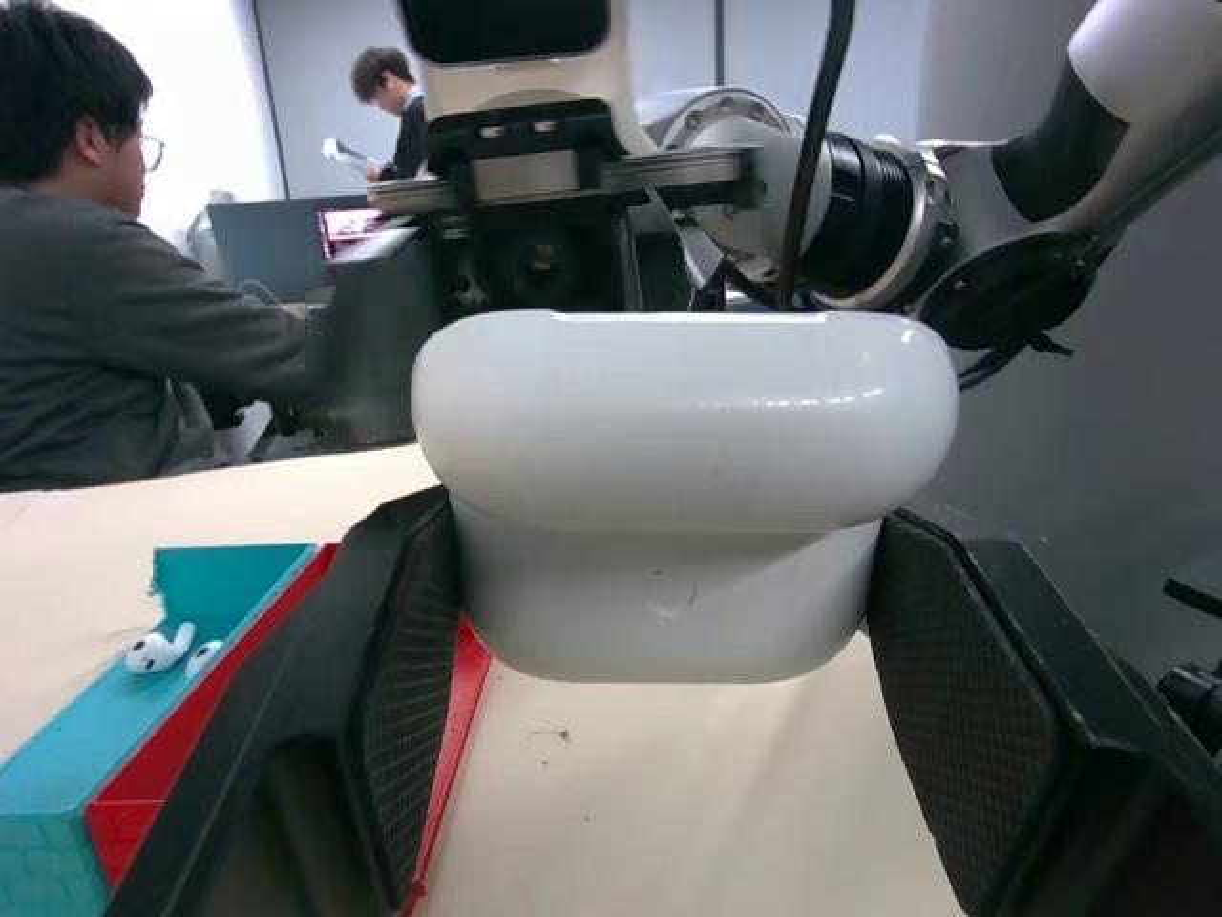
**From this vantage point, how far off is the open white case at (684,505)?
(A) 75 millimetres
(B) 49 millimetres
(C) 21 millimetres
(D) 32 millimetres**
A

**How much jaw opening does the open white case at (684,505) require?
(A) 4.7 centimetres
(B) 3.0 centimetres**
A

